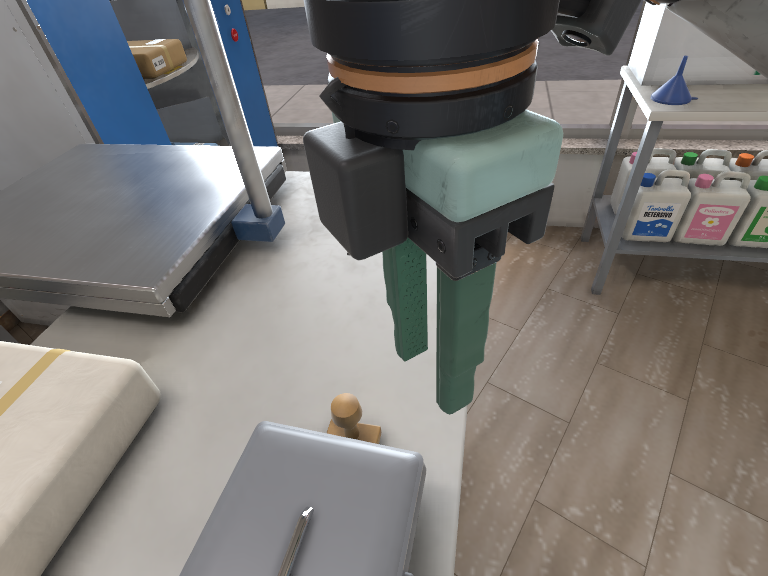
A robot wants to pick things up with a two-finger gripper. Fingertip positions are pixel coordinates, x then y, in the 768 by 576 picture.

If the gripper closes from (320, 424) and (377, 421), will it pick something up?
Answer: Yes

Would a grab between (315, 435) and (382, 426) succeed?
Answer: Yes

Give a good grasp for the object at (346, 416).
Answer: [[323, 428], [372, 413]]

